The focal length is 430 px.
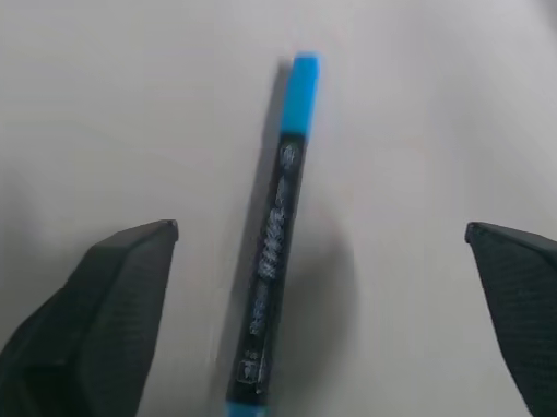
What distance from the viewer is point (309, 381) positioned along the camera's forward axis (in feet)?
0.376

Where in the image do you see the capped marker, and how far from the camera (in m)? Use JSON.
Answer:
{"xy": [271, 255], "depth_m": 0.117}

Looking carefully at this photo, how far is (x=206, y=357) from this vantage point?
114 millimetres

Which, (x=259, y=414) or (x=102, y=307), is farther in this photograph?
(x=259, y=414)

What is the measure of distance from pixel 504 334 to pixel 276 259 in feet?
0.186

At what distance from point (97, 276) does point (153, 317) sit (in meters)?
0.023

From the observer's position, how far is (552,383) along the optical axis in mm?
70

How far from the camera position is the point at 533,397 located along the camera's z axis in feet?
0.246

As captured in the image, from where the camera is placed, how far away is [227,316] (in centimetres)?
11.8

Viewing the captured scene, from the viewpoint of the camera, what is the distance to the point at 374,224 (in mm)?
132

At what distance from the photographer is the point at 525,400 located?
0.077 m

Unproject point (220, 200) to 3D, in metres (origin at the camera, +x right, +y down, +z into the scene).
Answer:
(-0.018, -0.002, 0.131)

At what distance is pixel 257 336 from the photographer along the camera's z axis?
0.110 metres

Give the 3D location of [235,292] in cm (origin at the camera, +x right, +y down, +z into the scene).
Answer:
(-1.2, 2.3, 12.1)

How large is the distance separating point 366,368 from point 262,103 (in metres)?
0.089

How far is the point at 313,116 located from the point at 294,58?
2.1 centimetres

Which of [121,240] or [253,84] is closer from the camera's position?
[121,240]

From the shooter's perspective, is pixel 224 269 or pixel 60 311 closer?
pixel 60 311
